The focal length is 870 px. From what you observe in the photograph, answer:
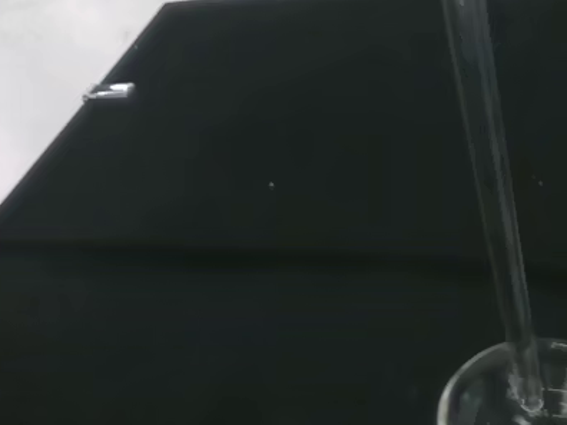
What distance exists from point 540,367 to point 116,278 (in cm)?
31.8

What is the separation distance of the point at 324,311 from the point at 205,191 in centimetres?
15.8

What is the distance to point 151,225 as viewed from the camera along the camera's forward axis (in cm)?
60.3

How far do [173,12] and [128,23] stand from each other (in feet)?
5.81

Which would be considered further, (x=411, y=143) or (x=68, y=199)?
(x=68, y=199)

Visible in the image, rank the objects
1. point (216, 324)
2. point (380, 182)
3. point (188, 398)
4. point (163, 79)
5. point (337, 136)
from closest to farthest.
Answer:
point (188, 398)
point (216, 324)
point (380, 182)
point (337, 136)
point (163, 79)

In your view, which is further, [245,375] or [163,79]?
[163,79]

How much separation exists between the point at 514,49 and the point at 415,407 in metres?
0.32

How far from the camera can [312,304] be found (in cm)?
50.4

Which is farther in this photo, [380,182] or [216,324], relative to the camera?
[380,182]

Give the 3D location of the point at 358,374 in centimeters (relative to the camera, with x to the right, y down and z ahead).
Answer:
(3.9, 8.5, 45.7)

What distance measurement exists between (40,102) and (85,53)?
0.23 metres

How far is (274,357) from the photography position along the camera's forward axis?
1.582 feet

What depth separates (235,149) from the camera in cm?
64.2

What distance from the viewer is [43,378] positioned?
0.52 m

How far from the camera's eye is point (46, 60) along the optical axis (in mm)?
2508

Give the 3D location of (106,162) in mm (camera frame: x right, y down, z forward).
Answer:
(-137, -39, 677)

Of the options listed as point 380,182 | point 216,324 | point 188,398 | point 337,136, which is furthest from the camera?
point 337,136

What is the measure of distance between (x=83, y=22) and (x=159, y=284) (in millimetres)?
2226

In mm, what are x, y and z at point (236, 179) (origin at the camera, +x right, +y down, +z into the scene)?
(-33, -23, 614)

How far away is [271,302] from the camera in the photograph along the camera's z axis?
514mm

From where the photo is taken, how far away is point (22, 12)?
280.9 centimetres

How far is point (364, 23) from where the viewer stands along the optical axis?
728 millimetres
